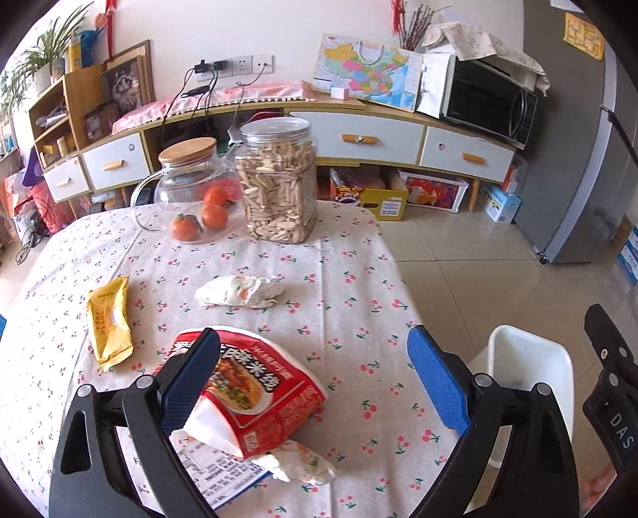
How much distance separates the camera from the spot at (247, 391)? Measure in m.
0.139 m
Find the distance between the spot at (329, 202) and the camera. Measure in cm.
39.4 cm
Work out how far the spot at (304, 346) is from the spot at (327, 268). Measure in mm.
103 mm
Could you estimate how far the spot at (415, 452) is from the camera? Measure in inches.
6.0 in
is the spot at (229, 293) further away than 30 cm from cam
No
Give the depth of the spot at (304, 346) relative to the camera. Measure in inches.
8.8 in
